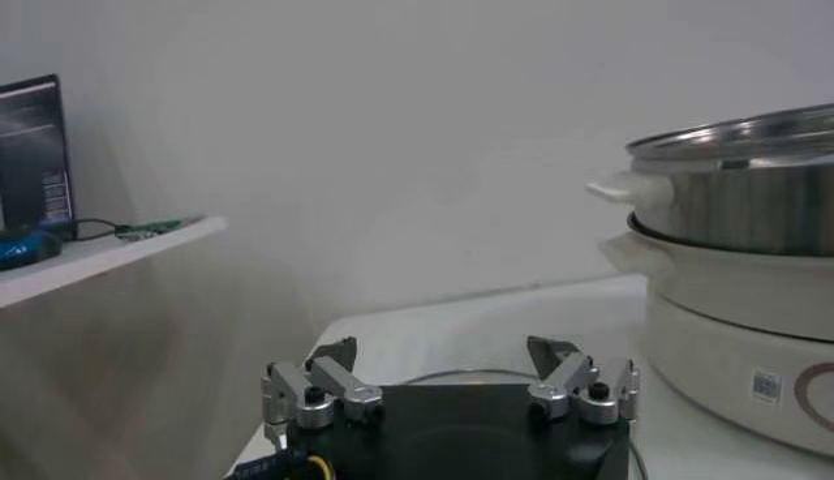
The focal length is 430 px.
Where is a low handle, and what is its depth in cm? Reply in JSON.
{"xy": [644, 191], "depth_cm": 33.1}
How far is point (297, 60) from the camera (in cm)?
67.3
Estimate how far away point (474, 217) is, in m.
0.695
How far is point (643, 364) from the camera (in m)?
0.435
